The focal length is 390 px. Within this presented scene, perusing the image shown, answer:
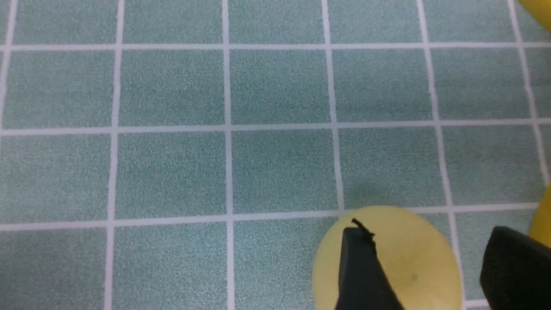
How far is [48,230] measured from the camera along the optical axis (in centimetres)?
15.5

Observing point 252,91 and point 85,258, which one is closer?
point 85,258

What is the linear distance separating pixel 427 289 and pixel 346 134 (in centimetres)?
7.3

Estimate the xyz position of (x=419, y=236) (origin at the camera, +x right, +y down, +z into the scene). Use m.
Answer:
(0.050, 0.027, 0.137)

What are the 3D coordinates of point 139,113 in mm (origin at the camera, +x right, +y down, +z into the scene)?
(-60, -20, 169)

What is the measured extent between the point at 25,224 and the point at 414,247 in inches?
5.86

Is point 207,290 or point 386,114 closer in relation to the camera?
point 207,290

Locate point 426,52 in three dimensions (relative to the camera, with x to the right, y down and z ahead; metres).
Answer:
(0.071, -0.052, 0.188)

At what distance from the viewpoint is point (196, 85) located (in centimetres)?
17.4

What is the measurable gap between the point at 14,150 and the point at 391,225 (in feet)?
0.502

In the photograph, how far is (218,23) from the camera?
0.596 ft

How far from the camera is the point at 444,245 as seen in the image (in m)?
0.138

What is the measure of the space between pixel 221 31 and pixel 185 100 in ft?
0.123

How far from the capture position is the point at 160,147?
0.166 metres

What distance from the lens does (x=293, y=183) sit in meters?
0.168

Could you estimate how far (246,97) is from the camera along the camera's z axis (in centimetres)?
17.5

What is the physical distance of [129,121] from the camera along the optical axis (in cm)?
16.8

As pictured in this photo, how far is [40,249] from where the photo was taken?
0.502ft

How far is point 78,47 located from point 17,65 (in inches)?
1.05

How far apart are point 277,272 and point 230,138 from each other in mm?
60
